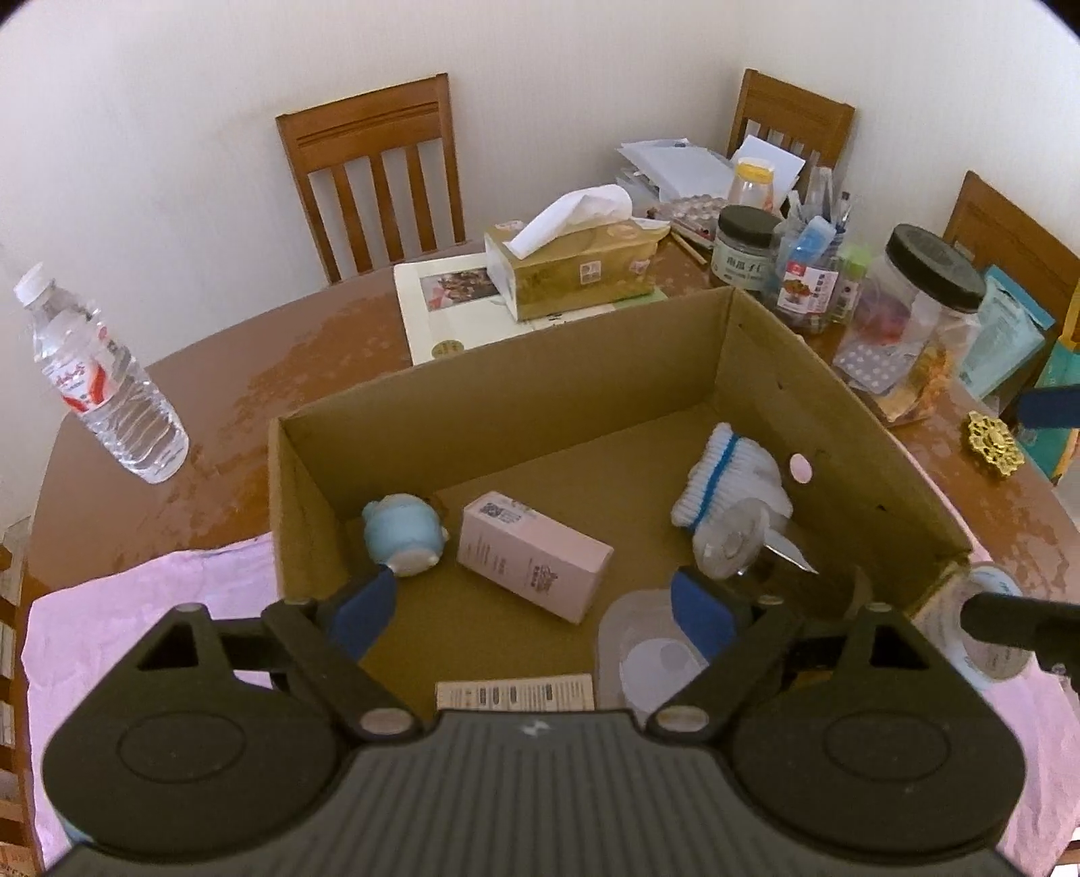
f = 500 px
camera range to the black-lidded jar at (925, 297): 0.257 m
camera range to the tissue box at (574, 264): 0.367 m
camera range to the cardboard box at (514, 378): 0.268 m
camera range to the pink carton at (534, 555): 0.241 m
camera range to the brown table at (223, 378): 0.411 m
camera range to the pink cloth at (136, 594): 0.266 m
